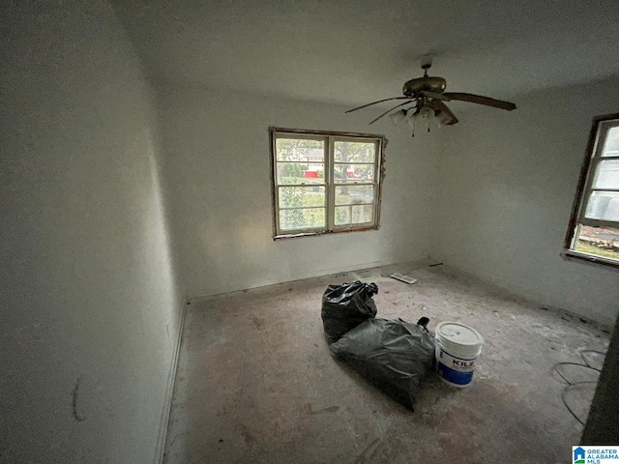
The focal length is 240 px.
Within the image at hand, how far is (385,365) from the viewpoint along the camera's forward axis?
169 cm

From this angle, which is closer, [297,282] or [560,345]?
[560,345]

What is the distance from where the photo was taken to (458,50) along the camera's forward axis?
1.76 m

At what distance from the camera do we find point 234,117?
9.04 feet

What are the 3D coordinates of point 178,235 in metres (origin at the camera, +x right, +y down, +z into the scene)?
(-1.50, 0.04, 2.79)

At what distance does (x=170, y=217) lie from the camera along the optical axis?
2566 mm

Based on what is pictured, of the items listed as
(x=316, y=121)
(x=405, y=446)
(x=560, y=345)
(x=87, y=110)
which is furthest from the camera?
(x=316, y=121)

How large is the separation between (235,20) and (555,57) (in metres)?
2.36

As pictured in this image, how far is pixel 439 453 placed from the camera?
1342 millimetres

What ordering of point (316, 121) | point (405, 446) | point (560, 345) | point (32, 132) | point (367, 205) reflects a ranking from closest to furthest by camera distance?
point (32, 132)
point (405, 446)
point (560, 345)
point (316, 121)
point (367, 205)

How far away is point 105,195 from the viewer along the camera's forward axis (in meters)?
1.00

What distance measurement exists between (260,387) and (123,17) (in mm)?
2478

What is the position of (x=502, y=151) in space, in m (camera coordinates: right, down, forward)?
(2.51, -1.05, 3.16)

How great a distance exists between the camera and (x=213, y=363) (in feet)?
6.54

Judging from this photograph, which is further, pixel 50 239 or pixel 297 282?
pixel 297 282

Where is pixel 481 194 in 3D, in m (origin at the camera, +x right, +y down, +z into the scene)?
(2.46, -0.53, 3.49)

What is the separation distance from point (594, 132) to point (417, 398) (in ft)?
10.0

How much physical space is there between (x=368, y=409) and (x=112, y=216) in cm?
182

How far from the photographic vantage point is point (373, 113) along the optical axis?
3428mm

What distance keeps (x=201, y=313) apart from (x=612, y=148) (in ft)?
14.8

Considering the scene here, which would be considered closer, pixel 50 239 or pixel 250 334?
pixel 50 239

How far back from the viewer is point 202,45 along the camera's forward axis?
1693mm

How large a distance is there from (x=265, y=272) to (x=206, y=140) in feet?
5.79
